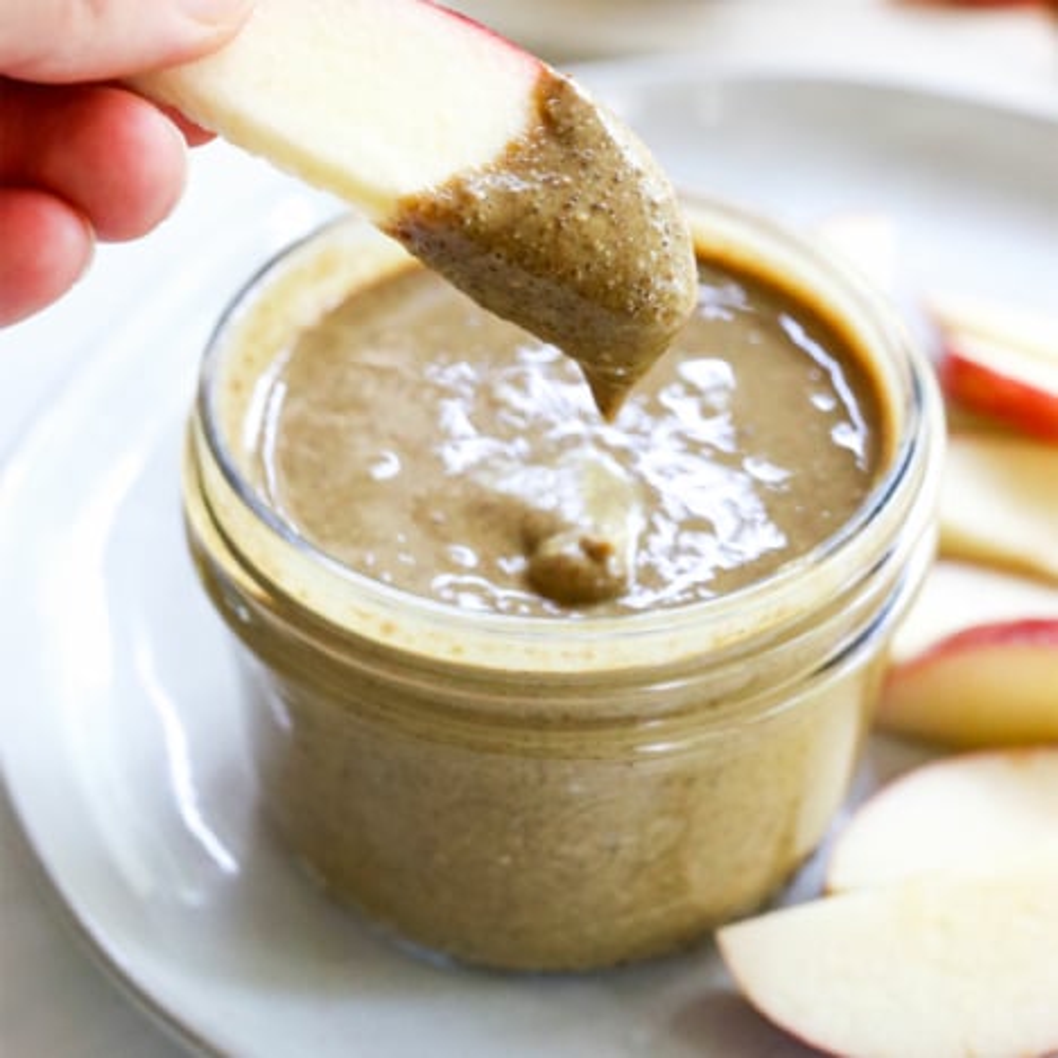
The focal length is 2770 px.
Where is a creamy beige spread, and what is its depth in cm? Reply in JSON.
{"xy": [541, 464], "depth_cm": 28.4}
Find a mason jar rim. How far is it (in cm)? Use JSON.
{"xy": [652, 622], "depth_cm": 25.7}
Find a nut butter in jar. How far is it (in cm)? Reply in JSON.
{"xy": [559, 591], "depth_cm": 26.9}
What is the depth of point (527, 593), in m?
0.27
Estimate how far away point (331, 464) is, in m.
0.29
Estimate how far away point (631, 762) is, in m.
0.27
